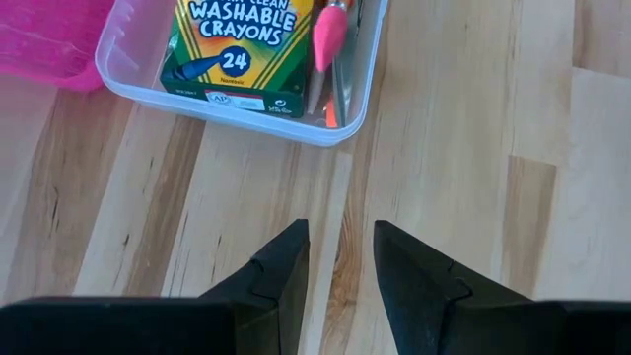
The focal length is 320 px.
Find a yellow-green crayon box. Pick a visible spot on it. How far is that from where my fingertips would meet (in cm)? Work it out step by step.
Where the fingertips would meet: pixel (347, 236), depth ≈ 11.0 cm
Yellow-green crayon box: pixel (240, 39), depth ≈ 15.9 cm
Forward = object depth - fingertip depth = 15.9 - 11.0 = 4.9 cm
Right of the fingertips ≈ -4.9 cm
Down from the fingertips ≈ -8.9 cm
Total distance = sqrt(forward^2 + right^2 + down^2) = sqrt(4.9^2 + (-4.9)^2 + (-8.9)^2) = 11.3 cm
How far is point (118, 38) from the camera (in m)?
0.16
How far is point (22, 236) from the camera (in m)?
0.17
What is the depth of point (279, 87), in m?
0.16
